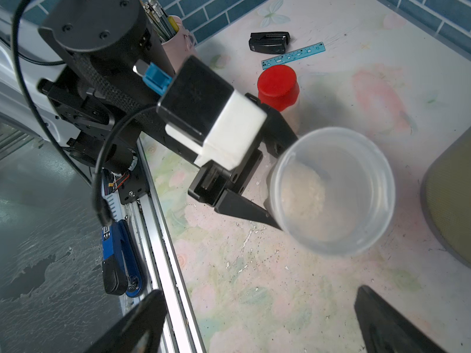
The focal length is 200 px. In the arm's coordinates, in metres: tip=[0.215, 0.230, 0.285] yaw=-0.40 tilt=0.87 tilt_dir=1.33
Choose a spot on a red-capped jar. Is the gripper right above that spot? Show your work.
Red-capped jar: pixel (278, 87)
Going straight down, the gripper lands at: (285, 279)
Gap right in the picture ≈ 0.011 m (measured in the arm's xy plane; from this camera angle, the point appears left of the landing spot)
Gap up in the picture ≈ 0.269 m
Picture right, in the arm's axes = (cos(yaw), sin(yaw)) = (cos(-0.40), sin(-0.40)) = (0.921, -0.389)
Picture up, in the arm's axes = (-sin(yaw), cos(yaw)) = (0.389, 0.921)
Move = gap right * picture right + gap up * picture up = 0.011 * (0.921, -0.389) + 0.269 * (0.389, 0.921) = (0.115, 0.243) m
New position = tip + move = (0.215, 0.230) + (0.115, 0.243) = (0.330, 0.473) m
Distance to move = sqrt(0.115^2 + 0.243^2) = 0.269 m
Lined up (within 0.02 m)? 0.269 >= 0.02, so no
